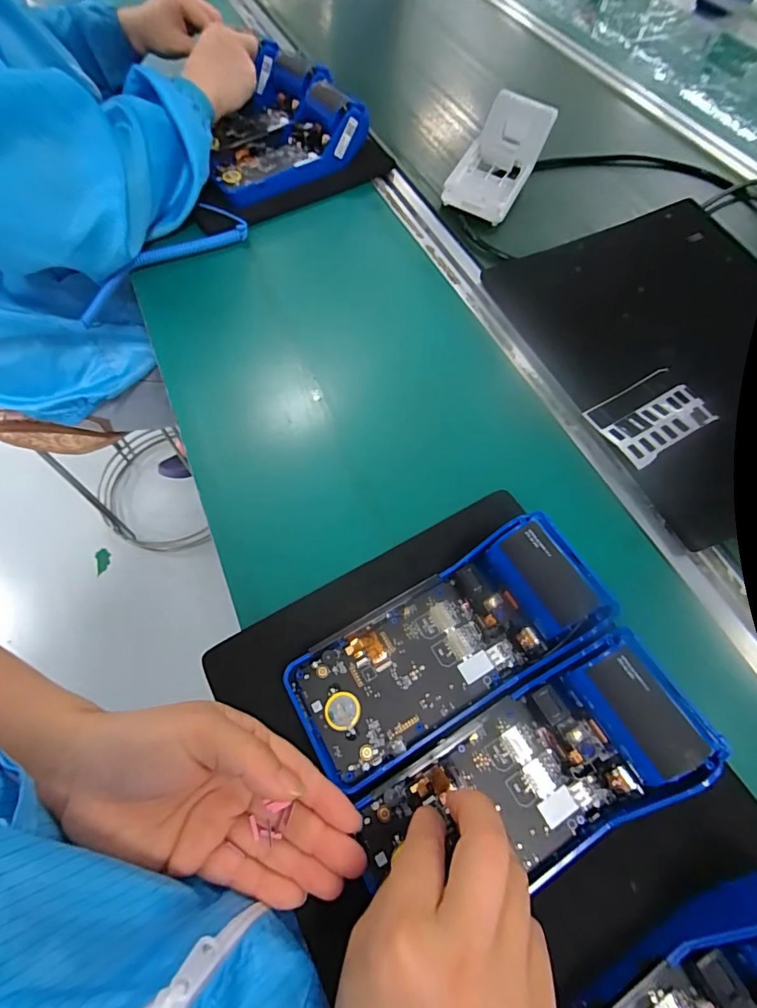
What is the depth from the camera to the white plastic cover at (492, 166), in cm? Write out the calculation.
Edge pixels: (532, 99), (465, 213)
Physical size across the view ~ 15.9 cm
Apparent size = sqrt((532 - 465)**2 + (213 - 99)**2) = 132 px
Focal length ~ 450 px
Distance = focal length * physical size / apparent size = 450 * 15.9 / 132 = 54.2 cm
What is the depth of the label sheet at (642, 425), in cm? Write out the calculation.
Edge pixels: (609, 443), (691, 389)
Physical size across the view ~ 8.2 cm
Apparent size = sqrt((691 - 609)**2 + (443 - 389)**2) = 98 px
Distance = focal length * physical size / apparent size = 450 * 8.2 / 98 = 37.7 cm
